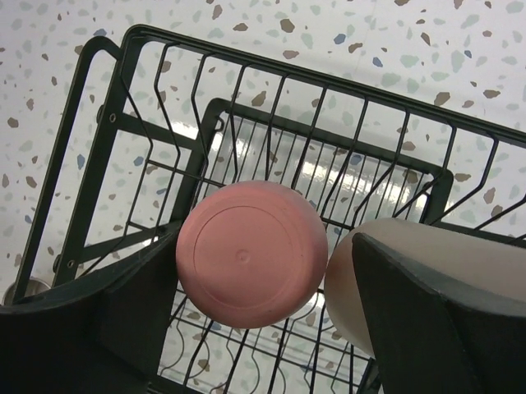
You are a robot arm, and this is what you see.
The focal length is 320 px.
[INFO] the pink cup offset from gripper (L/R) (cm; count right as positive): -0.5
